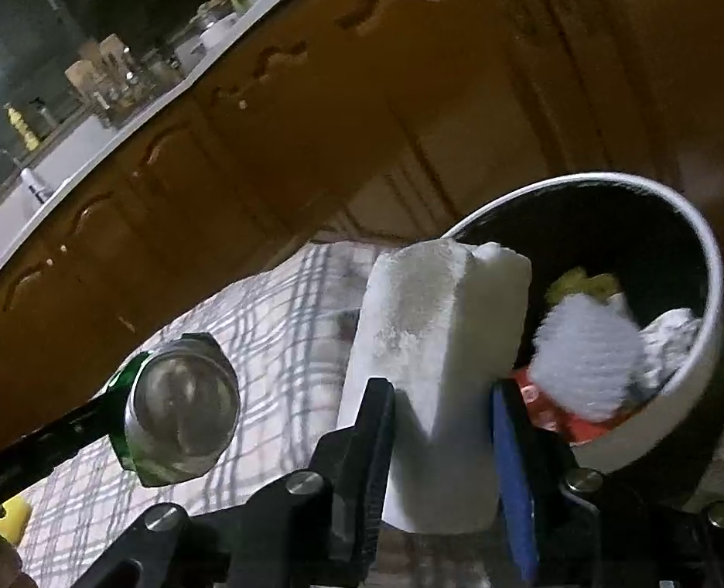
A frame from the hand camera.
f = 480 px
Need to know the nearer one: the point at (435, 300) or the point at (650, 438). Reply in plain English.
Comparing how far the point at (435, 300) and the point at (650, 438) are from the camera, the nearer is the point at (435, 300).
As seen in the photo, which lies farther from the camera: the point at (454, 436) or the point at (487, 195)? Reply in plain English.
Out of the point at (454, 436) and the point at (487, 195), the one further from the camera is the point at (487, 195).
I'd like the distance from the camera to the bin seen at (710, 348). Report lengths in m. Reply in plain English.
From the lens, the bin seen at (710, 348) is about 0.157 m away.
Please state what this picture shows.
The picture shows a black gripper holding a white block-like object beside an open bin in a kitchen.
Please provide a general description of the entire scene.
The scene is a kitchen viewed at a tilt, with brown wooden cabinets beneath a pale countertop that holds utensils and other items. In the foreground, a black gripper grasps a white block-like object near a plaid cloth and an open bin containing assorted discarded items. A green object with a round, greyish end is visible on the left.
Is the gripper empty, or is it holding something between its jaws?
Holding something
